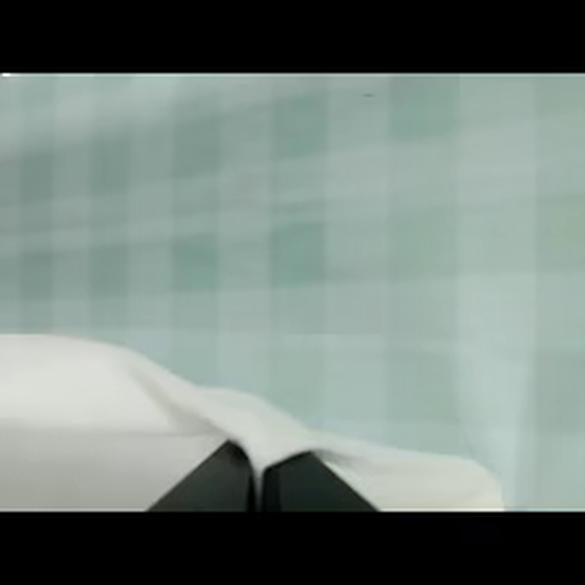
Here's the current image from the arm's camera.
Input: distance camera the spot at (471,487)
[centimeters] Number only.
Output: 33.7
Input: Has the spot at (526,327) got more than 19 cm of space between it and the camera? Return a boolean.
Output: True
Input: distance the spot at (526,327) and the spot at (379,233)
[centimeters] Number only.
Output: 9.9
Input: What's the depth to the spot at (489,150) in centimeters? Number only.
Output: 33.0
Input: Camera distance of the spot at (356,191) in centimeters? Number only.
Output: 36.9
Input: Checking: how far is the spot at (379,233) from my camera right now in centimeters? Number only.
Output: 36.2
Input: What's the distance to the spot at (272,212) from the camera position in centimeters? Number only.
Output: 39.7
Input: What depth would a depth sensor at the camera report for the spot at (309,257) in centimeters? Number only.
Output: 38.4
